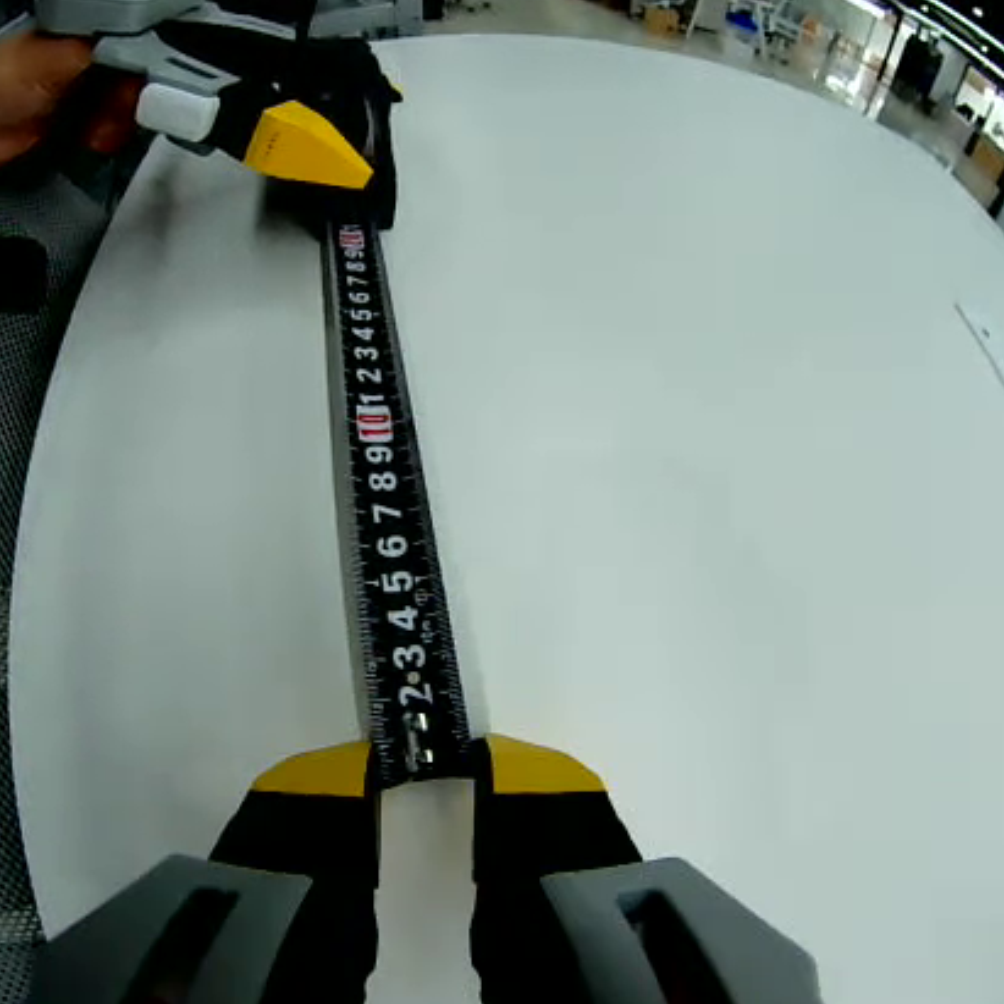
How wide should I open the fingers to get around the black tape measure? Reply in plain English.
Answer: From the image, the width of the black tape measure is estimated at 0.02 metres.
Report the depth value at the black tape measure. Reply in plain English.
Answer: The black tape measure is at a depth of 0.11 metres.
